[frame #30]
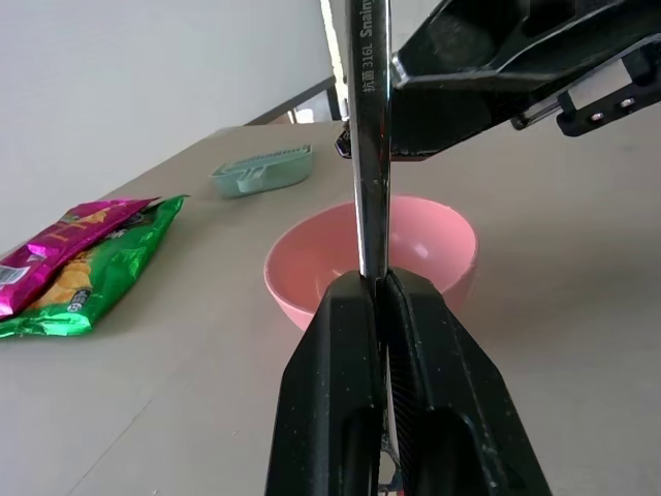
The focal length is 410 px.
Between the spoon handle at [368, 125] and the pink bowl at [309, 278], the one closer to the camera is the spoon handle.
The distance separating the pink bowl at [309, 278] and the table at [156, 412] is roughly 12.7 centimeters.
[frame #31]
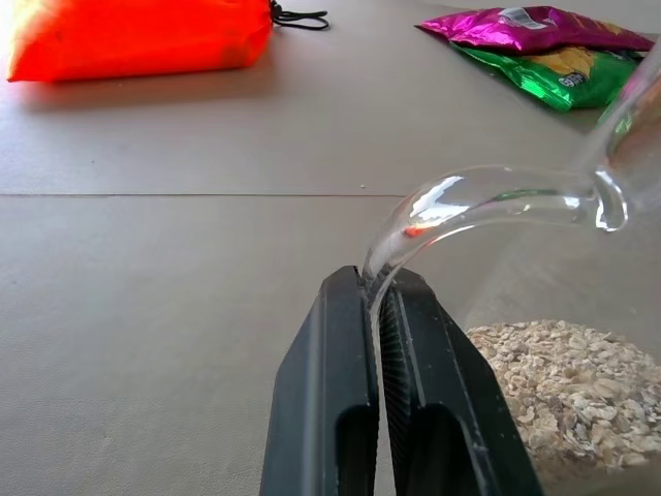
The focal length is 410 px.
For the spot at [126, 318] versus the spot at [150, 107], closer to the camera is the spot at [126, 318].
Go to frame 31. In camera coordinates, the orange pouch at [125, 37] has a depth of 25.5 centimeters.
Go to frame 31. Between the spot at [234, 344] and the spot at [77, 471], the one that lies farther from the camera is the spot at [234, 344].
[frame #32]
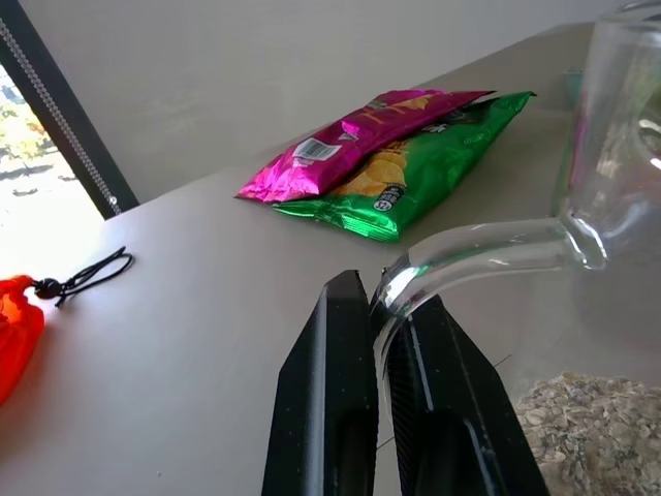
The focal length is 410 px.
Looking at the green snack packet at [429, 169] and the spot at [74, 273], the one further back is the spot at [74, 273].
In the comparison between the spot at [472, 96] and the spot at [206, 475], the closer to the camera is the spot at [206, 475].
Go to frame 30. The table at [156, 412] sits 24.9 centimeters from the camera.
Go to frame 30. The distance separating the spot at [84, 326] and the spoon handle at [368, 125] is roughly 33.1 centimeters.
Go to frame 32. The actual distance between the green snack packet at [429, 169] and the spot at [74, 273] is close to 32.2 centimeters.
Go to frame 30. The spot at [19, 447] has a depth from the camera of 25.0 centimeters.
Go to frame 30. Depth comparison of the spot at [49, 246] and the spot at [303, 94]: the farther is the spot at [303, 94].
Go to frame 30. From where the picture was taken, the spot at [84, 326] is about 32.6 centimeters away.
